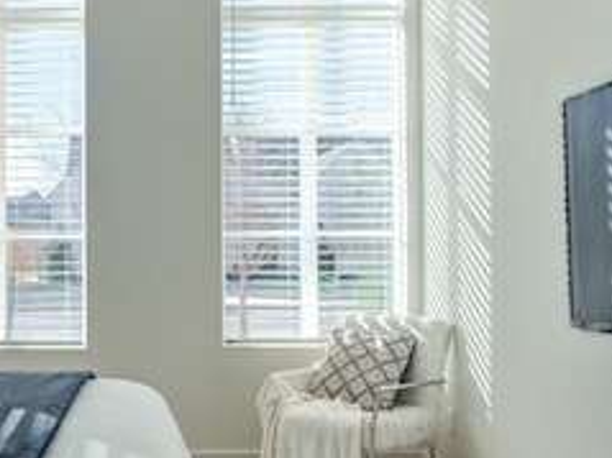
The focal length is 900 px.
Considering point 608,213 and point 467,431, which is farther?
point 467,431

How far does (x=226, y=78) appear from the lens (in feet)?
15.8

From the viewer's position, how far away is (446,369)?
462 cm

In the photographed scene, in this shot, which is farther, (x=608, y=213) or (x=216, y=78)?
(x=216, y=78)

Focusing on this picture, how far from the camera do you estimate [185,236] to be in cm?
473

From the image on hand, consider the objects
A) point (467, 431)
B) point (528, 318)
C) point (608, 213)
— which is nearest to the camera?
point (608, 213)

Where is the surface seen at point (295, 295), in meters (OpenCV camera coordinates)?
(-0.07, 0.36, 4.89)

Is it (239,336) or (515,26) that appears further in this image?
(239,336)

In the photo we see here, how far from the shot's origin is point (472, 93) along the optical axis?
4.31 m

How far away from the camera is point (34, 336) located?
15.2ft

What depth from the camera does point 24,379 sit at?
9.85ft

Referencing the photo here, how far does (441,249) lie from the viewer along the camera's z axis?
472cm

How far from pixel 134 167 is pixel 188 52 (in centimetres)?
68

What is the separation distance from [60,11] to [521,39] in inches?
92.6

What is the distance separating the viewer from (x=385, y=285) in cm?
500

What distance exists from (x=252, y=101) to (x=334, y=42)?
55cm

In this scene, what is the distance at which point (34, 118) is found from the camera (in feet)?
15.2

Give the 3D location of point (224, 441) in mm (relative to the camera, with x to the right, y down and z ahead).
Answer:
(-446, 1133, 4761)

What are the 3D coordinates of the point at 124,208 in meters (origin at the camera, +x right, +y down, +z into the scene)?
(-0.97, -0.11, 4.66)

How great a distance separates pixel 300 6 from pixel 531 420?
246 centimetres

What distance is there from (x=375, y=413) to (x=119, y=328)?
145 cm

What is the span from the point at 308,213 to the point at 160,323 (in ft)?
3.27

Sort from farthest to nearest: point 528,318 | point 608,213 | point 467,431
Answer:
point 467,431, point 528,318, point 608,213
